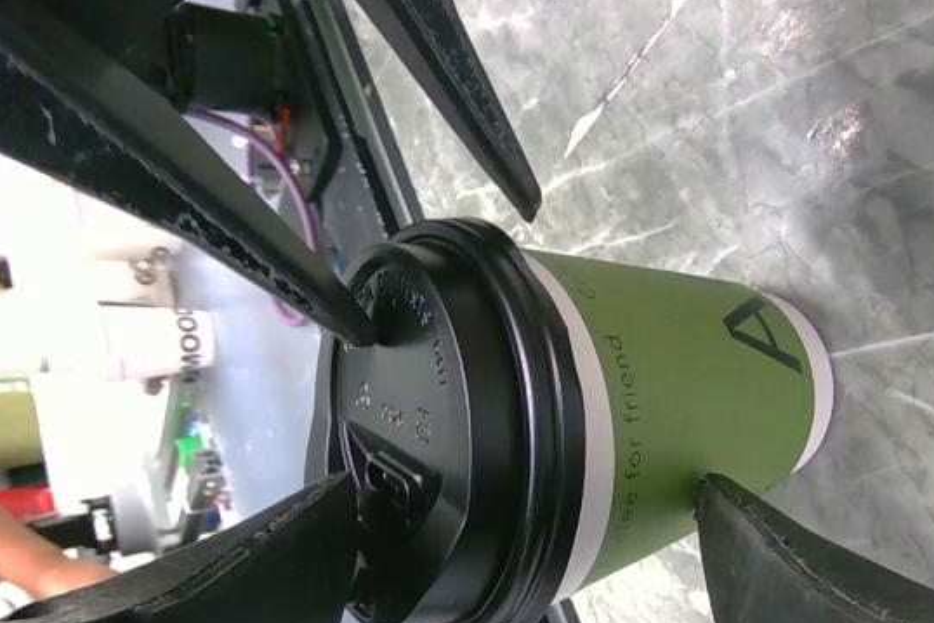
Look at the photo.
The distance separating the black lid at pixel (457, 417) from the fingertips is 4 centimeters.
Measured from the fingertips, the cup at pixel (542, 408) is 4 centimeters away.
